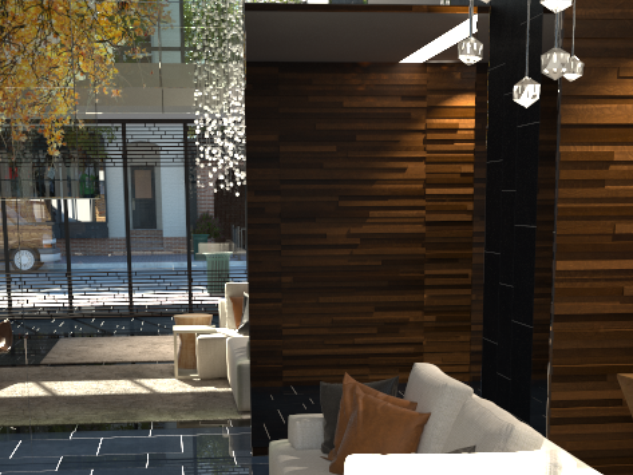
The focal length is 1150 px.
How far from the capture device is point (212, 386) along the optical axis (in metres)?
7.36

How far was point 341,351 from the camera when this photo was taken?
34.2 ft

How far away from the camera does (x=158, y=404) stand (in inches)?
288

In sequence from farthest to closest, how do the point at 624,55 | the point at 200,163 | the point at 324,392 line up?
the point at 200,163 > the point at 624,55 > the point at 324,392

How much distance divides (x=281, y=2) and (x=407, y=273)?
372 cm

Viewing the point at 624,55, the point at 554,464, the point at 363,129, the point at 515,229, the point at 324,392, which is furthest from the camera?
the point at 363,129

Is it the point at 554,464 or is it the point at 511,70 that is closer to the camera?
the point at 554,464

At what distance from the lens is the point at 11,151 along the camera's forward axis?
20.6 feet

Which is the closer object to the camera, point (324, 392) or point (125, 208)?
point (324, 392)

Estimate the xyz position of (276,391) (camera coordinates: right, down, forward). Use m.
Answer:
(-0.35, 1.35, 10.08)

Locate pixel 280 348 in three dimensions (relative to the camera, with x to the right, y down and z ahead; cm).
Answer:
(-33, 100, 1036)

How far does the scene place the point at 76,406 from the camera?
7.26 m

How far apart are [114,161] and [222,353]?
1356mm

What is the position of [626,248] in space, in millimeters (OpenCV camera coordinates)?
(1645, 66, 6224)

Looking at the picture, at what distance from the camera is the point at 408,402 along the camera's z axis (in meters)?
5.15

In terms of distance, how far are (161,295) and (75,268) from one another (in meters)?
0.55

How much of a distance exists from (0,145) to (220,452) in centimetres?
240

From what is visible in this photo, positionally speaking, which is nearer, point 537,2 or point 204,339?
point 537,2

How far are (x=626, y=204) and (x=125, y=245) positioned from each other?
3.02m

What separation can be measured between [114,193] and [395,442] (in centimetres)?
307

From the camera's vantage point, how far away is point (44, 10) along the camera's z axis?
6.29 meters

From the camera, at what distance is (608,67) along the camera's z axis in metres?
6.20

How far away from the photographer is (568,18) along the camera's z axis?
6.16 m
